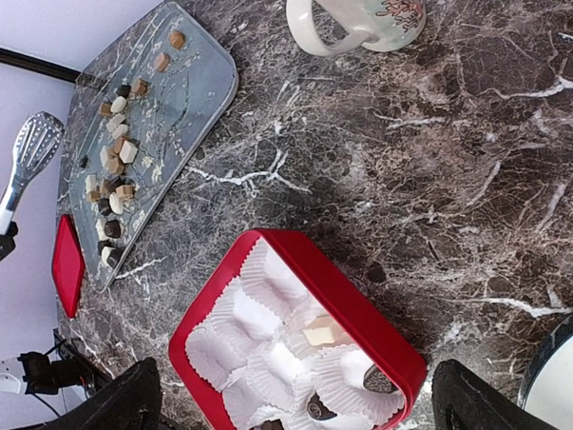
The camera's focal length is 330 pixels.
Input: For alignment with the tray at <169, 120>, how should the TCP move sideways and vertically in the tool frame, in mm?
Output: Left: 173 millimetres / up: 32 millimetres
Input: left or right of the gripper, the red box at <371, 331>?
Output: Right
Input: Along the tool's pointing axis, how far past the tip is the red box at <371, 331>, in mm?
Output: 95 millimetres
